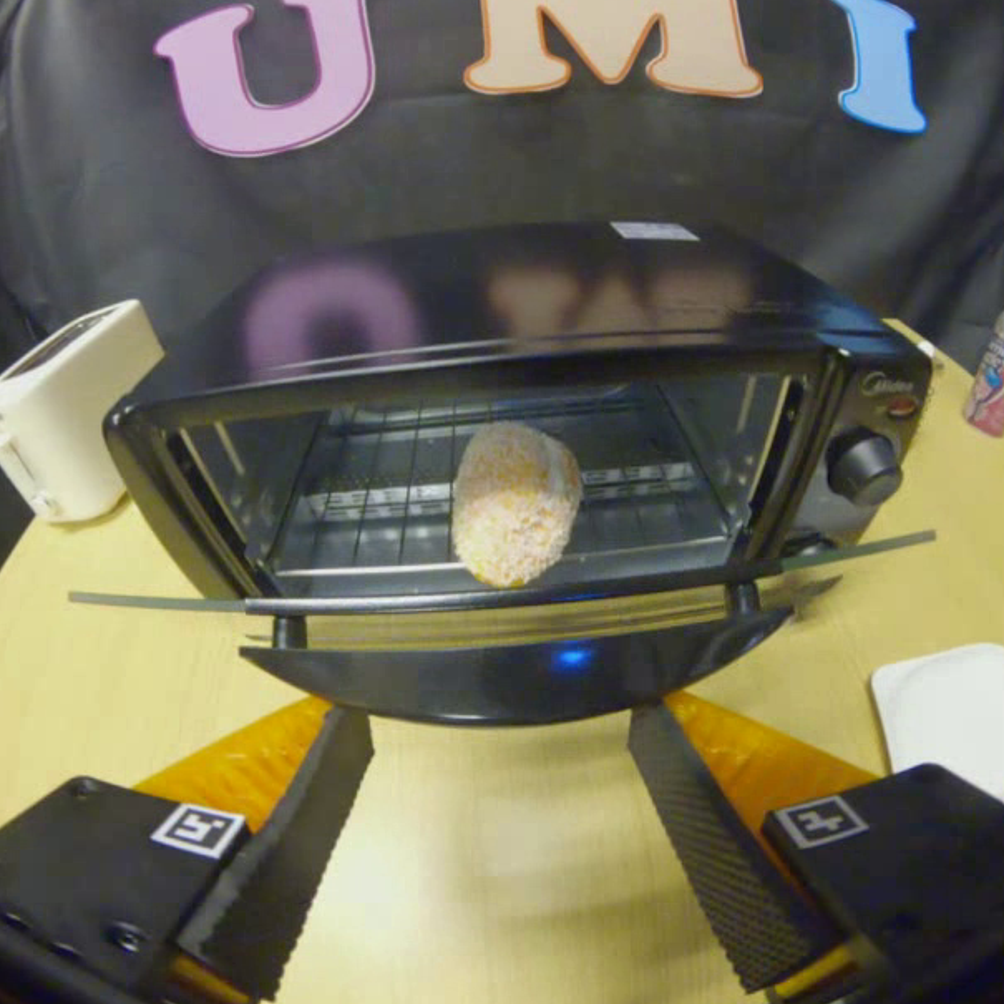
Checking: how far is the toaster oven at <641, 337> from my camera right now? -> Approx. 17.5 cm.
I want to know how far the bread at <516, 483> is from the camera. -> Approx. 22.8 cm.
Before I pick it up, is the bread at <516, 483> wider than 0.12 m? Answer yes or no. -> No.
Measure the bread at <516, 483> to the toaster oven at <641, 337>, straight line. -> Approx. 8.8 cm.
